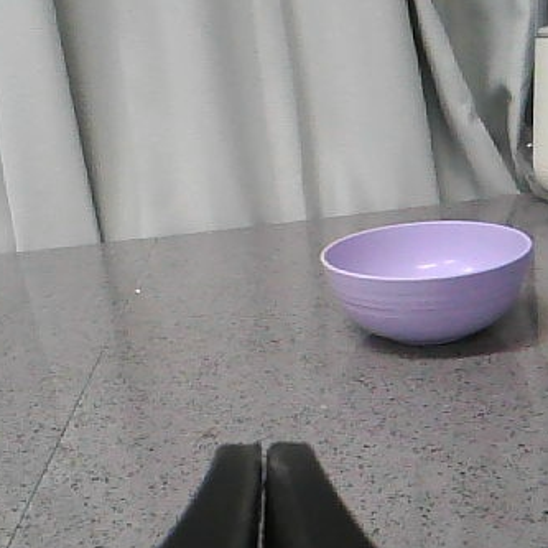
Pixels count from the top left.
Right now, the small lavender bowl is 36.6 centimetres from the gripper tips.
